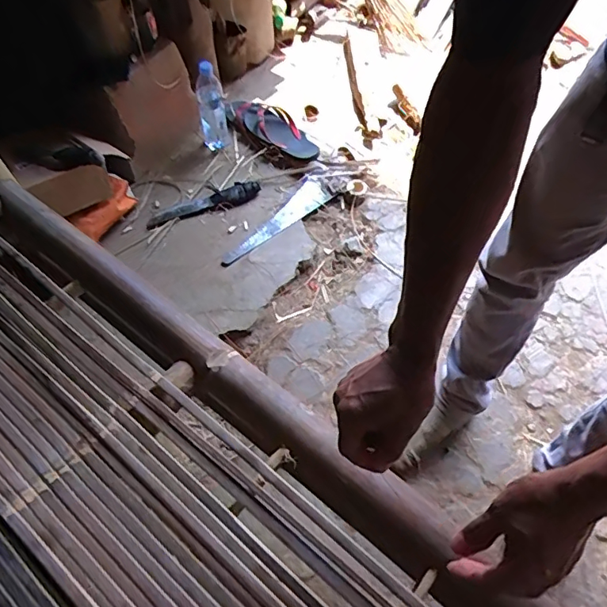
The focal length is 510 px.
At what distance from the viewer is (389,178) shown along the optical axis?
1.373 meters

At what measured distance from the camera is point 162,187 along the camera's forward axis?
52.20 inches

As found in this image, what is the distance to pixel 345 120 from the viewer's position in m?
1.459

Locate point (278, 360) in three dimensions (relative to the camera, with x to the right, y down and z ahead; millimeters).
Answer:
(-54, 121, 1084)

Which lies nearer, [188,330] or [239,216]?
[188,330]

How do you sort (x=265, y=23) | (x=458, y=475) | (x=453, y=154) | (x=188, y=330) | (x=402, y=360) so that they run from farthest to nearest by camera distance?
(x=265, y=23), (x=458, y=475), (x=188, y=330), (x=402, y=360), (x=453, y=154)

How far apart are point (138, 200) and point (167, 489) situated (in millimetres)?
857

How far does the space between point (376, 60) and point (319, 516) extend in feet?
4.713

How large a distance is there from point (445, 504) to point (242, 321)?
0.547 metres

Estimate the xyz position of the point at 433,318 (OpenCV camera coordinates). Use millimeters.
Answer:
(112, 13, 435)

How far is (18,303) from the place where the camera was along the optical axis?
0.739 meters

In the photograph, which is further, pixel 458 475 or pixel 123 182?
pixel 123 182

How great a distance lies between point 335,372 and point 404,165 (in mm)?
660

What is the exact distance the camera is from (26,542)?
1.845 feet

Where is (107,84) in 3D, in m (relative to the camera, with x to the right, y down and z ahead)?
(-0.448, -0.501, 1.155)

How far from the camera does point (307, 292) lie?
1.211 meters

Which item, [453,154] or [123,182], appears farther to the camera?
[123,182]

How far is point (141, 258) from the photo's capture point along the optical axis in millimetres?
1185

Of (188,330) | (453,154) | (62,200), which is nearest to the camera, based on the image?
(453,154)

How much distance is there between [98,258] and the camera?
78.6 cm

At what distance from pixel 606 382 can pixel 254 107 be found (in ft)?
3.678

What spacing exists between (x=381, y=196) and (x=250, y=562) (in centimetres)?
100.8

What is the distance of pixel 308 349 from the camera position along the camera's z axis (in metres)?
1.096
